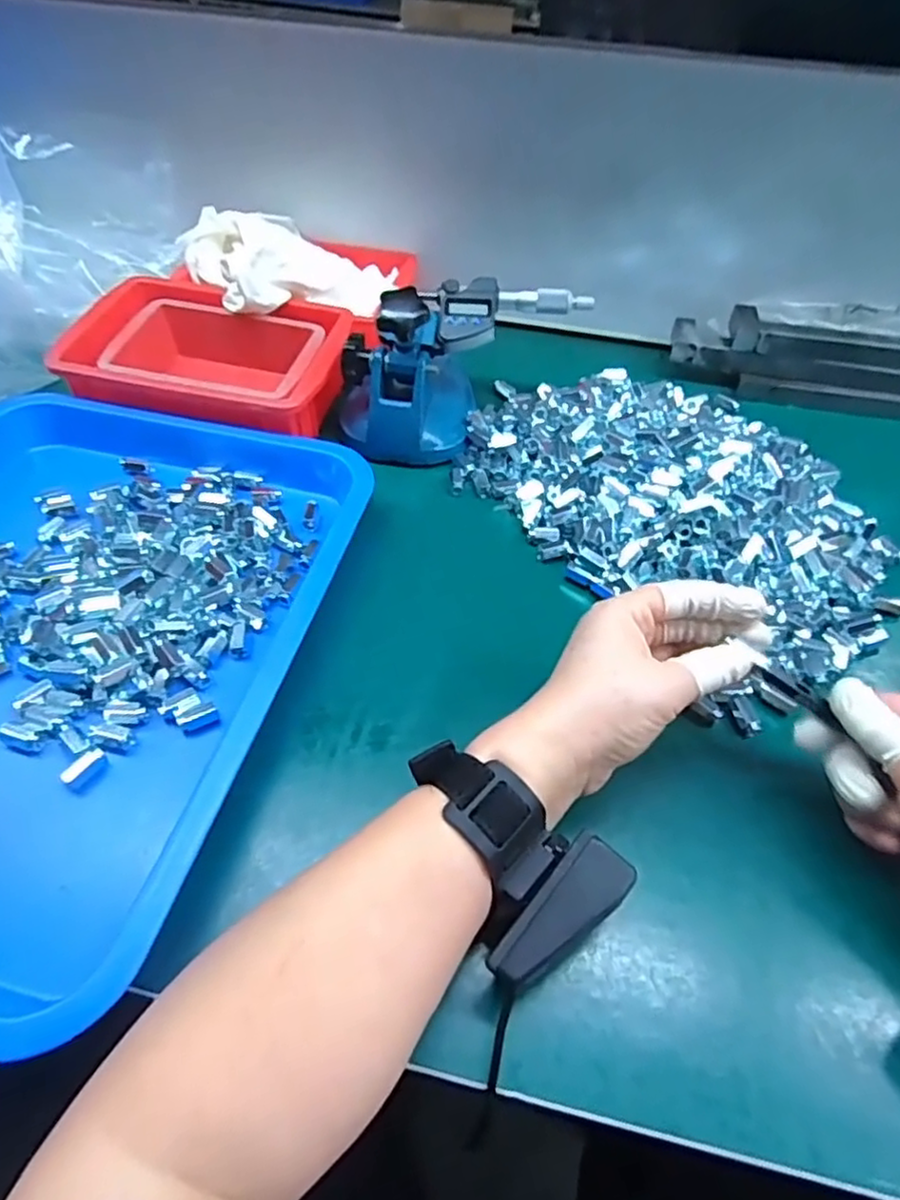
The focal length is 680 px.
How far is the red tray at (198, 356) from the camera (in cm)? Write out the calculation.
Edge pixels: (64, 333), (342, 381)
Actual size ≈ 22.8 cm
Size in the image = √((342 - 64)² + (381 - 333)²) = 282 px
Distance from the camera = focal length · actual size / size in the image = 680 · 22.8 / 282 = 55.0 cm
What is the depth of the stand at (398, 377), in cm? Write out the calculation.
Edge pixels: (406, 288), (406, 467)
Actual size ≈ 13.8 cm
Size in the image = 467 - 288 = 179 px
Distance from the camera = focal length · actual size / size in the image = 680 · 13.8 / 179 = 52.4 cm
